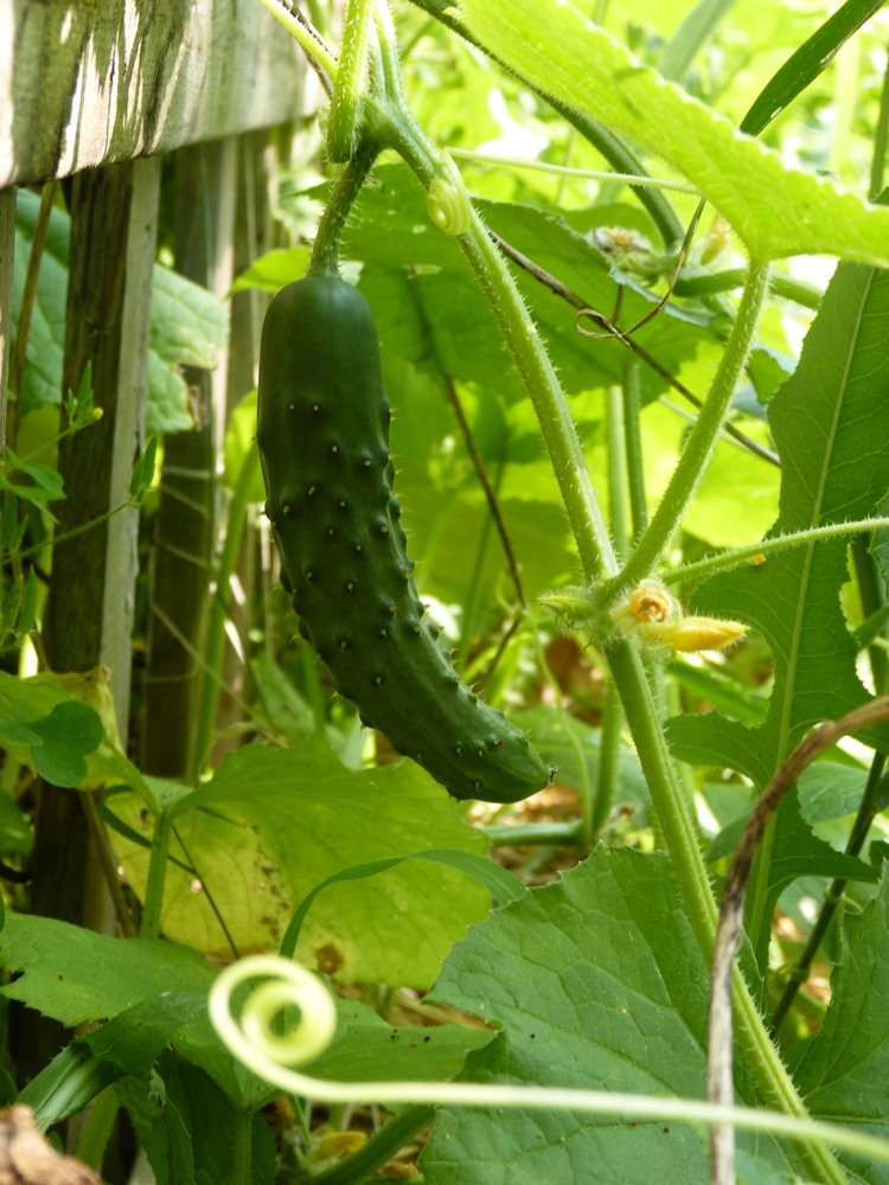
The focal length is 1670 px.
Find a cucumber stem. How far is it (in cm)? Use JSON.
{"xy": [340, 210], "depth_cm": 37.8}
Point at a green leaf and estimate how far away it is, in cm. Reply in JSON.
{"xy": [311, 844], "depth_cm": 49.3}
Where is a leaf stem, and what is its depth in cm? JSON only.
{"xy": [698, 436], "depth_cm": 37.5}
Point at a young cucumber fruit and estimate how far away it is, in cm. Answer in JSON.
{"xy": [366, 545], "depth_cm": 38.0}
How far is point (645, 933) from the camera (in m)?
0.40
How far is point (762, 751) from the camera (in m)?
0.45
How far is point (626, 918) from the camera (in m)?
0.40
